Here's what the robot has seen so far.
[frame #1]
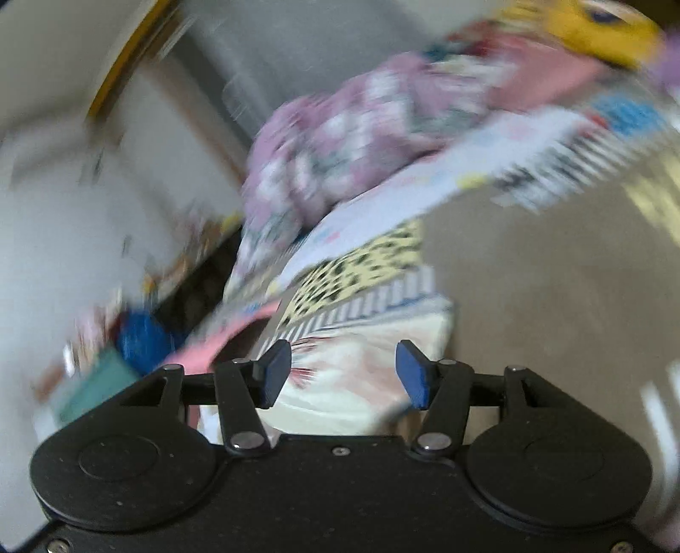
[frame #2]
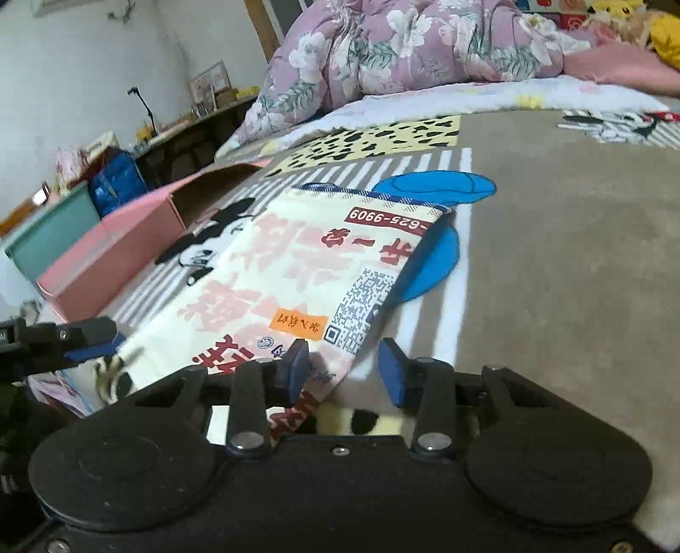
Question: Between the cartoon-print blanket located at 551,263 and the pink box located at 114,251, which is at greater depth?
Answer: The pink box

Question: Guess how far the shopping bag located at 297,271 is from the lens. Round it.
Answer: 19 centimetres

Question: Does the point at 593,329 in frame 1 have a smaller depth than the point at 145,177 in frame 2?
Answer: Yes

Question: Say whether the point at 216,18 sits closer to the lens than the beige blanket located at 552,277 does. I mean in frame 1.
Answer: No

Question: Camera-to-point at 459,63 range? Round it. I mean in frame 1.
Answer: 119 centimetres

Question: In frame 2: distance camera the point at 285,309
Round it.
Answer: 17 centimetres

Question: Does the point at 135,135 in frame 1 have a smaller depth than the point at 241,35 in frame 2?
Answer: No

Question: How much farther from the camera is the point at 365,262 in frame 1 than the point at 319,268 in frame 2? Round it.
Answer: 42 centimetres

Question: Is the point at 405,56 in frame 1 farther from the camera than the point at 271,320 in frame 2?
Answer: Yes

